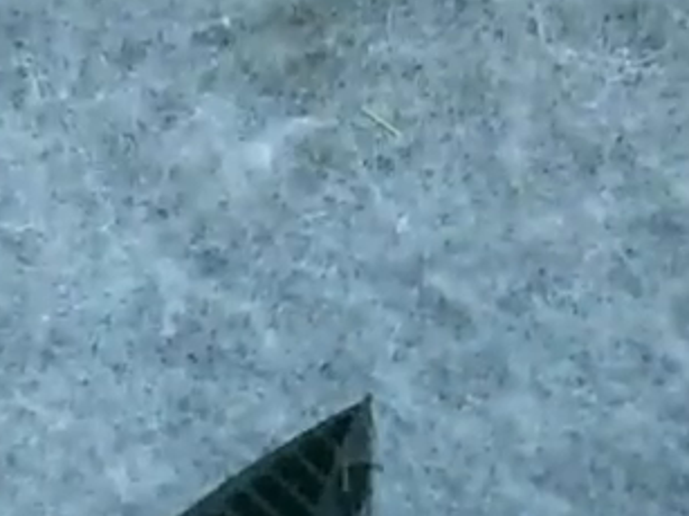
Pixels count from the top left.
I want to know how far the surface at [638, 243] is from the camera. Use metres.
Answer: 0.127 metres
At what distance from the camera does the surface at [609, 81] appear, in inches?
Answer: 5.1 inches
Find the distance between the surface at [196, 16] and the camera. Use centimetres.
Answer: 14.2 centimetres
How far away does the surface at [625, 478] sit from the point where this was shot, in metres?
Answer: 0.125 metres
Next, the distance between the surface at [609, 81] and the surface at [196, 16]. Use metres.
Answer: 0.057 metres
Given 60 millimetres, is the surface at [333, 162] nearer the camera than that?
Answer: no
